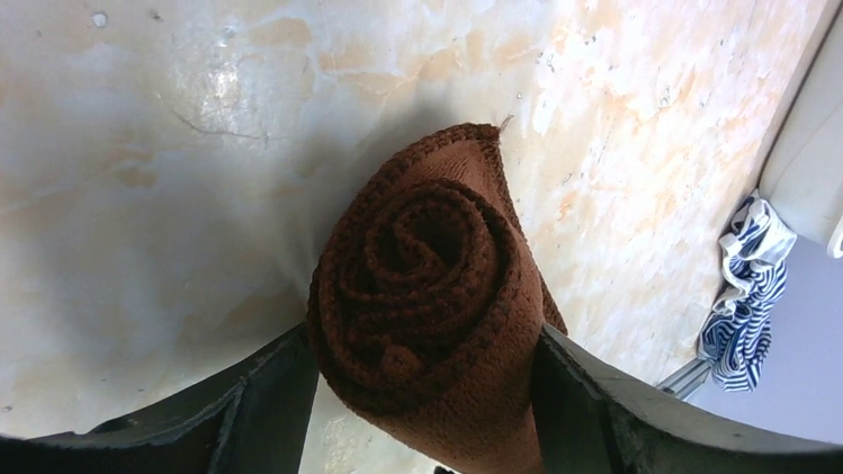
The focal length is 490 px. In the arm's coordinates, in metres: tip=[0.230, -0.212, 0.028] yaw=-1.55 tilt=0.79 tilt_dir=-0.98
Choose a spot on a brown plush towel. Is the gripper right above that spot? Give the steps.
Brown plush towel: pixel (431, 301)
Spot straight below the gripper: (417, 333)
Offset right in the picture ≈ -0.013 m, after correcting for the viewing angle (in raw pixels, the point is right of the landing spot)
Offset up in the picture ≈ 0.026 m
Picture right, in the arm's axes = (cos(yaw), sin(yaw)) = (cos(-1.55), sin(-1.55)) = (0.021, -1.000)
Picture up, in the arm's axes = (-sin(yaw), cos(yaw)) = (1.000, 0.021)
Move = offset right * picture right + offset up * picture up = -0.013 * (0.021, -1.000) + 0.026 * (1.000, 0.021) = (0.026, 0.014) m
New position = tip + move = (0.230, -0.212) + (0.026, 0.014) = (0.256, -0.198) m
Distance to move = sqrt(0.026^2 + 0.014^2) = 0.030 m
Lined up (within 0.02 m)? 0.030 >= 0.02, so no
